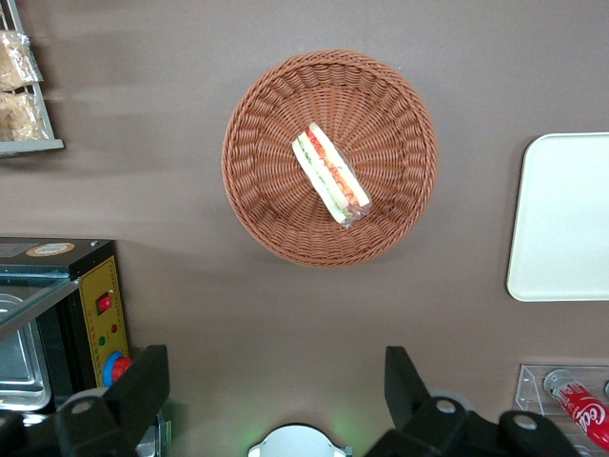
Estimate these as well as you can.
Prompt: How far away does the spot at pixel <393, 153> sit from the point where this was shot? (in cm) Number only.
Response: 53.3

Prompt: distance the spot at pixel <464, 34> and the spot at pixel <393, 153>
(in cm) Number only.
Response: 18.3

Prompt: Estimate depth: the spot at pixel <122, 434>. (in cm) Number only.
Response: 8.7

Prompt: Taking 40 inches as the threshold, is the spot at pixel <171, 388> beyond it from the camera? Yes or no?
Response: No

